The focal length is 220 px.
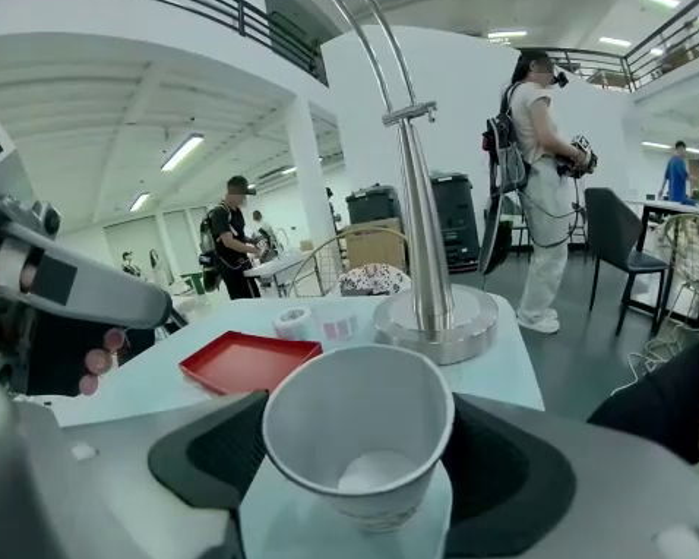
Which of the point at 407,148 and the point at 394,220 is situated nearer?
the point at 407,148

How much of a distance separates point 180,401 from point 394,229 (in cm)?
219.8

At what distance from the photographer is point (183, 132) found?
7.825 ft

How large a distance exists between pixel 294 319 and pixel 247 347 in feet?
0.270

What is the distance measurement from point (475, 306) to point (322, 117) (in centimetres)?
358.0

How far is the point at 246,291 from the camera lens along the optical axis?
6.965ft

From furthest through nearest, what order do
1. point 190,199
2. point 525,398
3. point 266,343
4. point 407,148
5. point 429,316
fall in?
point 190,199
point 266,343
point 429,316
point 407,148
point 525,398

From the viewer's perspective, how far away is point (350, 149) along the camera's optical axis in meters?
2.903

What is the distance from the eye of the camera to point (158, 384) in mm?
245

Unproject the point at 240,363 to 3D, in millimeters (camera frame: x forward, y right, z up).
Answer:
(264, -144, -109)

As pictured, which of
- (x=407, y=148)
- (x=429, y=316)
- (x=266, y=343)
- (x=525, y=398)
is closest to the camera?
(x=525, y=398)

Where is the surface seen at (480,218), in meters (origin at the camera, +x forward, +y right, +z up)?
(2.420, 1.583, 0.752)

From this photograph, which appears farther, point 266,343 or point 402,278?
point 402,278

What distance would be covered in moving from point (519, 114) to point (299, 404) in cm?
132.9

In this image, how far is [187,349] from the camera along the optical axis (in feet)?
1.110

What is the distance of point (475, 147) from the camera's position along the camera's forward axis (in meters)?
2.223

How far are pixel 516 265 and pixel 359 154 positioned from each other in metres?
2.448

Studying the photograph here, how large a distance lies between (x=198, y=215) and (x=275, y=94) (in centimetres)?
394.4

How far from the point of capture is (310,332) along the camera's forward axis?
0.994ft

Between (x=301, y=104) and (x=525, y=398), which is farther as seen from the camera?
(x=301, y=104)

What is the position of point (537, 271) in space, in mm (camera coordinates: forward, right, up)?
(1008, 1041, 55)

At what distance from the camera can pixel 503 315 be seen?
0.796 ft

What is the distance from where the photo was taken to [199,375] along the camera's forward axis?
0.250 meters
